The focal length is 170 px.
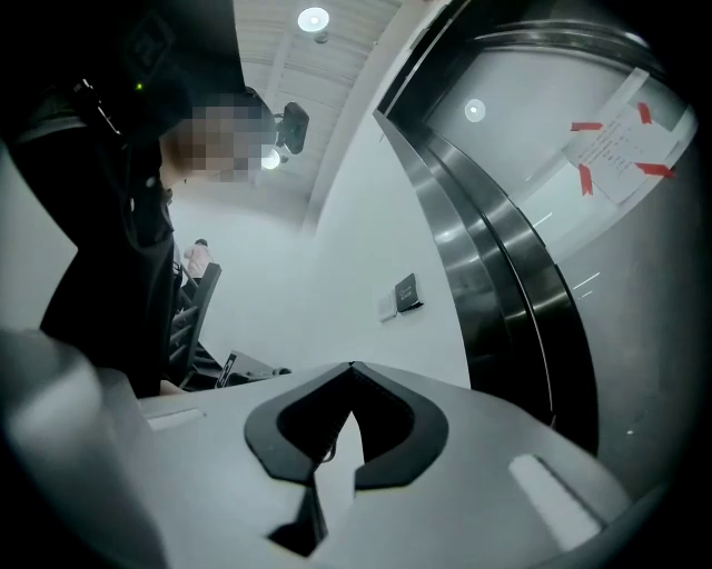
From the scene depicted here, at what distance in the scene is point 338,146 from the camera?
288.1 cm

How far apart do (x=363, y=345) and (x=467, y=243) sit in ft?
1.703

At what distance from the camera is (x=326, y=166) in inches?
129.63

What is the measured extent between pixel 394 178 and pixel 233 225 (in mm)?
4174

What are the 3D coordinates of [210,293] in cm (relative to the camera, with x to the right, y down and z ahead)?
(-181.5, 12.7, 171.8)

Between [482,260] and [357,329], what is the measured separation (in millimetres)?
572

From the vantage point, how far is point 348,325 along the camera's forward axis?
0.822 meters

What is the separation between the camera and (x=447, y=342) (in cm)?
31.5

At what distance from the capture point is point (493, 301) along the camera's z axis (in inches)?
8.22

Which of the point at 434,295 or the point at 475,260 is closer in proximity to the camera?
the point at 475,260

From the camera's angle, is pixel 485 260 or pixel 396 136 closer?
pixel 485 260

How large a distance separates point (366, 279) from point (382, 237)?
0.199m

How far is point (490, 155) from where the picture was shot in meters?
0.424

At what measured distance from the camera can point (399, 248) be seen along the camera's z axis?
1.842ft

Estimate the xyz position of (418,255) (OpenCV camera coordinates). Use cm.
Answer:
(17.9, -8.2, 46.0)

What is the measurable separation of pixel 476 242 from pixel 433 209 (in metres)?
0.152

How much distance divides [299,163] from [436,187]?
4.547 m

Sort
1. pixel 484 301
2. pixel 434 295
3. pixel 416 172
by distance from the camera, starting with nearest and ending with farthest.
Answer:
1. pixel 484 301
2. pixel 434 295
3. pixel 416 172

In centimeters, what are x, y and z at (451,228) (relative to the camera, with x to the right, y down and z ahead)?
(19.5, -11.4, 31.0)

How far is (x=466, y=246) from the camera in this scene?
269 millimetres

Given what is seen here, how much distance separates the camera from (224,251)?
10.125ft

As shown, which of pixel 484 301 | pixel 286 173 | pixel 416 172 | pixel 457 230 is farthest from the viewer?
pixel 286 173

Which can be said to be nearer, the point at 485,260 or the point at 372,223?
the point at 485,260
